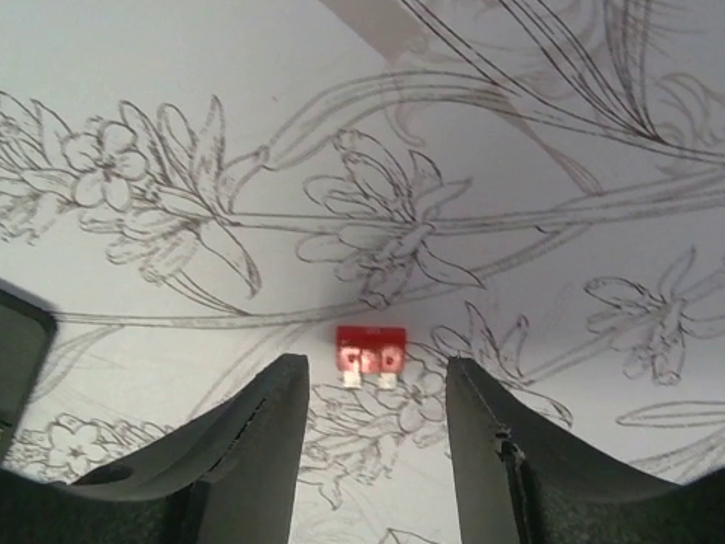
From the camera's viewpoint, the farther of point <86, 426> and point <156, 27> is point <86, 426>.
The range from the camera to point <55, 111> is 15 cm.
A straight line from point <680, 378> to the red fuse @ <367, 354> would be 9 cm long.
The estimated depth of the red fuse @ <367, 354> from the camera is 16 cm.
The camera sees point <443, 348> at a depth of 16 cm.
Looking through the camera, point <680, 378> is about 16 cm away.
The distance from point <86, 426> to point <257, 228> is 8 cm.
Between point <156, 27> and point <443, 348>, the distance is 11 cm.
